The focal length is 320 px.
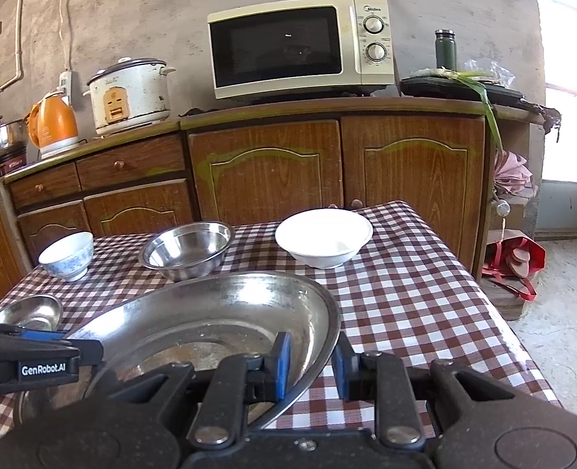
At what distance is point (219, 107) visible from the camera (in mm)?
1197

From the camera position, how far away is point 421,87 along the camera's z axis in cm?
77.7

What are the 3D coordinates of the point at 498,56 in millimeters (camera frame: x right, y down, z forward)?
(841, -760, 994)

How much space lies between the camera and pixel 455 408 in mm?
59

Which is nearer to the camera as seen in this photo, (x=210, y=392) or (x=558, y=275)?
(x=210, y=392)

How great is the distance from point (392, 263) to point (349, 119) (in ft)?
1.288

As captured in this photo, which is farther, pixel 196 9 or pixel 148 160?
pixel 196 9

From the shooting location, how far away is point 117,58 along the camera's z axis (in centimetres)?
113.6

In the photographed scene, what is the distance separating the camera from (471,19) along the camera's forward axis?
0.953m

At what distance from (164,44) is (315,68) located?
0.774m

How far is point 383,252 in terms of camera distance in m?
0.526

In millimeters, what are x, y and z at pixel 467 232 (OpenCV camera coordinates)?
(486, -13, 794)

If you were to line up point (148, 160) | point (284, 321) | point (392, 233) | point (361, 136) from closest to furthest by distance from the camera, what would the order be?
1. point (284, 321)
2. point (392, 233)
3. point (361, 136)
4. point (148, 160)

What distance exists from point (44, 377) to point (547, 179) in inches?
77.19

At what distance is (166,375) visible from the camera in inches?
3.11

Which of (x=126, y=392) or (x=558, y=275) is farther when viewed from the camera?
(x=558, y=275)

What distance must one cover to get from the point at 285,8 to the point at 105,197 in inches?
28.52

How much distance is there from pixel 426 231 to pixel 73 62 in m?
1.622

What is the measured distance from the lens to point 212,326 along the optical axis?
20.9 cm

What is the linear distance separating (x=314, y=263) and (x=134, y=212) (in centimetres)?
63.0

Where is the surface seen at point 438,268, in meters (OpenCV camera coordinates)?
(0.226, 0.050, 0.457)

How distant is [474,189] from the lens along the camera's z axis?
747mm

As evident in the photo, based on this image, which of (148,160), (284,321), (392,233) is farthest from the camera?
(148,160)
